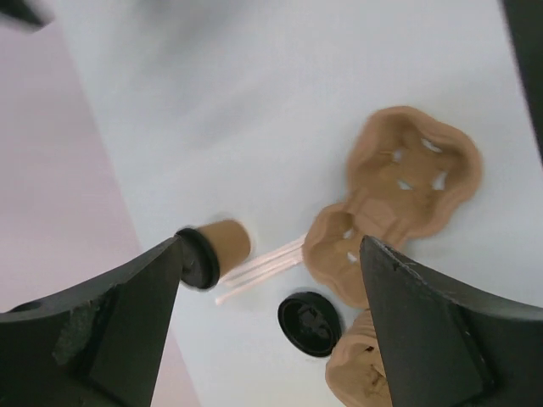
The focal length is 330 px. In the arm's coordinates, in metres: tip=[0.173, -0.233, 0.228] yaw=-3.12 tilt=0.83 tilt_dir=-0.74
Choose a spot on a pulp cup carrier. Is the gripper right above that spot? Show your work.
Pulp cup carrier: at (399, 195)
Where the gripper would land: (418, 161)
Gap right in the picture: about -0.009 m
Gap up in the picture: about -0.031 m
Picture right, in the arm's axes = (cos(yaw), sin(yaw)) = (cos(-3.12), sin(-3.12)) = (-1.000, -0.022)
Picture up, in the arm's axes = (-sin(yaw), cos(yaw)) = (0.022, -1.000)
Move = gap right * picture right + gap up * picture up = -0.009 * (-1.000, -0.022) + (-0.031) * (0.022, -1.000) = (0.008, 0.031) m
Goal = tip + move = (0.173, -0.233) + (0.008, 0.031) = (0.181, -0.202) m
Distance to move = sqrt(0.008^2 + 0.031^2) = 0.032 m
Lined up (within 0.02 m)? 0.032 >= 0.02, so no
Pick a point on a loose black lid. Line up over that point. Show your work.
Loose black lid: at (310, 322)
Where the gripper would land: (418, 161)
Gap right in the picture: about -0.106 m
Gap up in the picture: about -0.231 m
Picture right, in the arm's axes = (cos(yaw), sin(yaw)) = (cos(-3.12), sin(-3.12)) = (-1.000, -0.022)
Picture up, in the arm's axes = (-sin(yaw), cos(yaw)) = (0.022, -1.000)
Move = gap right * picture right + gap up * picture up = -0.106 * (-1.000, -0.022) + (-0.231) * (0.022, -1.000) = (0.101, 0.233) m
Goal = tip + move = (0.173, -0.233) + (0.101, 0.233) = (0.274, 0.000) m
Distance to move = sqrt(0.101^2 + 0.233^2) = 0.254 m
Already lined up (within 0.02 m)? 0.254 >= 0.02, so no
